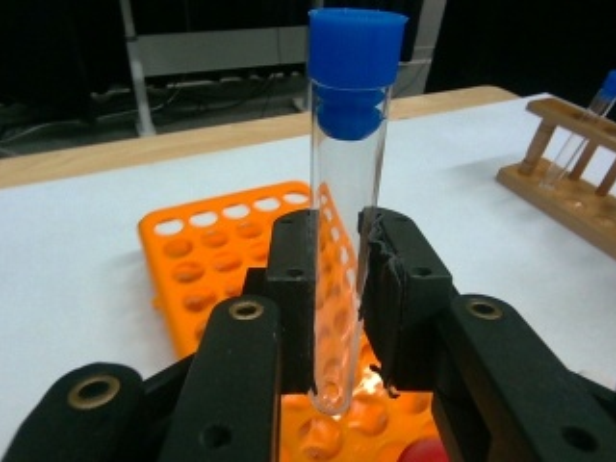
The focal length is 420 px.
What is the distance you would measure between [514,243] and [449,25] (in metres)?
1.39

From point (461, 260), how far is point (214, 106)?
1.88 metres

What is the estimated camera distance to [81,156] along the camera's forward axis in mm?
442

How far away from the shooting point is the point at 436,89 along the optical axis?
162.7cm

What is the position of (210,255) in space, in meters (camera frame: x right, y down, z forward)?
(-0.057, 0.014, 0.246)

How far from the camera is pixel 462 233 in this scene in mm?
359

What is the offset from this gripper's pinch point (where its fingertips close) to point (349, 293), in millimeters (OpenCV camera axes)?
(0, 4, -33)

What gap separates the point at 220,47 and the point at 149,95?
535 millimetres

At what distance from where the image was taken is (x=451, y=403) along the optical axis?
0.07 metres

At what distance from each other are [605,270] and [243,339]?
1.212 ft

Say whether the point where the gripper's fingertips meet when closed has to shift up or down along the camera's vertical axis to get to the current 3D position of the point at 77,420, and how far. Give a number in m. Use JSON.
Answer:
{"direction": "down", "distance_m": 0.016}

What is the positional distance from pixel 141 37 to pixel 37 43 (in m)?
0.34

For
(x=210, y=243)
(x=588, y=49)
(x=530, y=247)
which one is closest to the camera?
(x=210, y=243)

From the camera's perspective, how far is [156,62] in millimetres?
1622

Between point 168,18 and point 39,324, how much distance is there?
181.2cm

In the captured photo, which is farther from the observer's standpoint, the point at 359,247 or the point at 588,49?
the point at 588,49

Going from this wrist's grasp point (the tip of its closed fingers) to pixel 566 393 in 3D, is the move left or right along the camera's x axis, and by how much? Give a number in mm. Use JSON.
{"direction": "right", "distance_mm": 26}

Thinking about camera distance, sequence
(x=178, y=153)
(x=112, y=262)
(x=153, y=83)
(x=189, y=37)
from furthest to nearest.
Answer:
(x=153, y=83) > (x=189, y=37) > (x=178, y=153) > (x=112, y=262)

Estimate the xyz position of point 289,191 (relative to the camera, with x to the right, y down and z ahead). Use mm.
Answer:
(-14, -29, 304)

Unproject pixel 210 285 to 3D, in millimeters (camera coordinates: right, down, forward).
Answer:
(-53, 30, 226)

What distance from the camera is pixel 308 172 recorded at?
41.8 centimetres

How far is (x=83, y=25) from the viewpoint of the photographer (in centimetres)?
175.9

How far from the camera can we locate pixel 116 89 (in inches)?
78.72

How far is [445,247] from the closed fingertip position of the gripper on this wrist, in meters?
0.25

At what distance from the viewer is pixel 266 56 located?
1806 millimetres

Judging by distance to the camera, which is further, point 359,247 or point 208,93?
point 208,93
